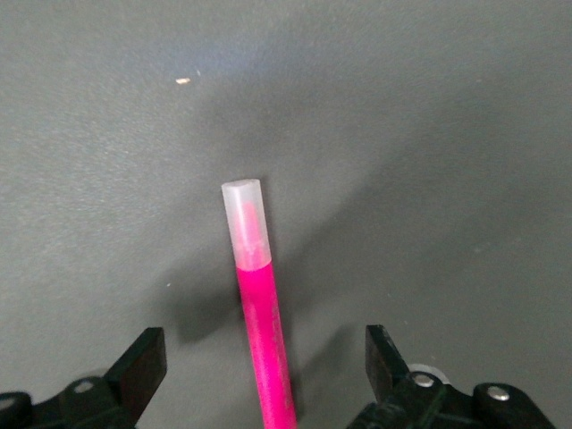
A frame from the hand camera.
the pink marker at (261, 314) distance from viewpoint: 6 inches
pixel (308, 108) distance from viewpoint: 6 inches
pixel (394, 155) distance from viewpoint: 6 inches
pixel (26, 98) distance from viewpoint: 5 inches
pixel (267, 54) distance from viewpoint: 5 inches
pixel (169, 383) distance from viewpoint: 7 inches
